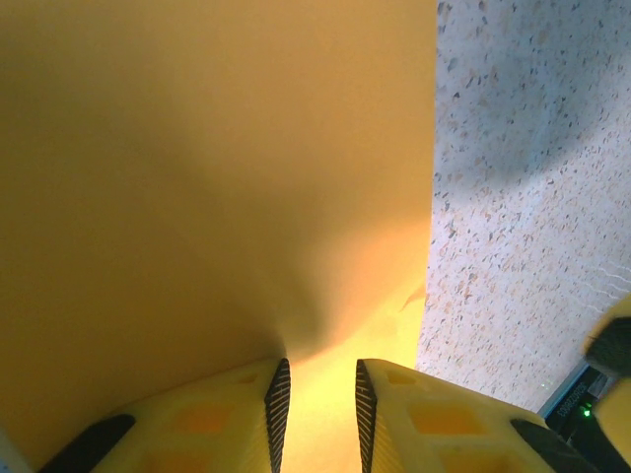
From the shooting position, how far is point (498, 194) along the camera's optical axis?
0.129 metres

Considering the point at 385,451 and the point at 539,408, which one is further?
the point at 539,408

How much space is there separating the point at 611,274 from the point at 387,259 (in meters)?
0.278

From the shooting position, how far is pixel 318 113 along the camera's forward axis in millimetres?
73

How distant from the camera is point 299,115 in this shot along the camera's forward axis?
0.070 meters

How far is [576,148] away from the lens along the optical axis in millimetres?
157

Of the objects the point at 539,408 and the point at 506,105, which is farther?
the point at 539,408

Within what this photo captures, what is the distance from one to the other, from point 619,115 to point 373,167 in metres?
0.160

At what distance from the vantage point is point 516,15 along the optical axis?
0.100 m

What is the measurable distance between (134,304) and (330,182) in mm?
44

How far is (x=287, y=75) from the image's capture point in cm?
6.6

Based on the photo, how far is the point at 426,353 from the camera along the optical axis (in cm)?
13.9

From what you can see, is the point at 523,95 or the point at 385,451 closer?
the point at 385,451

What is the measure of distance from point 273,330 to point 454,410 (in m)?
0.040

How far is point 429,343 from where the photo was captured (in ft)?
0.451

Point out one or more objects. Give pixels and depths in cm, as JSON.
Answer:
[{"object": "paper", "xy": [217, 177], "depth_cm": 6.4}]

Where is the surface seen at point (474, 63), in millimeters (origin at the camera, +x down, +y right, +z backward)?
(-44, 40, -96)

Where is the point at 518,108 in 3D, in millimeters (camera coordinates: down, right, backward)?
(-39, 62, -117)
